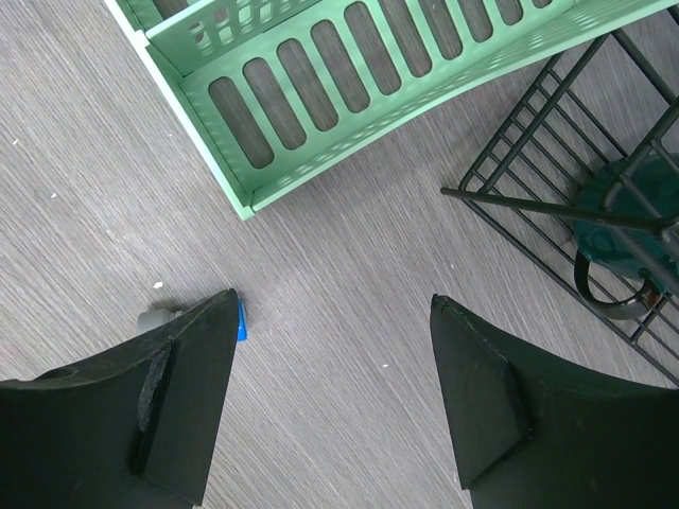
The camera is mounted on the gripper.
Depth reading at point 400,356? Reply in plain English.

I'd say 319 millimeters.

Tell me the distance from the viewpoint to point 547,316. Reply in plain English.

It's roughly 336 millimeters from the lens.

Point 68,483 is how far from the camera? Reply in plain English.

62 millimeters, roughly.

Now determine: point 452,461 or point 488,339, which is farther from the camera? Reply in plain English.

The more distant is point 452,461.

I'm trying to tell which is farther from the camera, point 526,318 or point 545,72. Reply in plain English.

My answer is point 526,318.

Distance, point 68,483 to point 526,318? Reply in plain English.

The distance is about 331 millimeters.

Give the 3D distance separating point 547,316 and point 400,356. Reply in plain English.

Close to 127 millimeters.

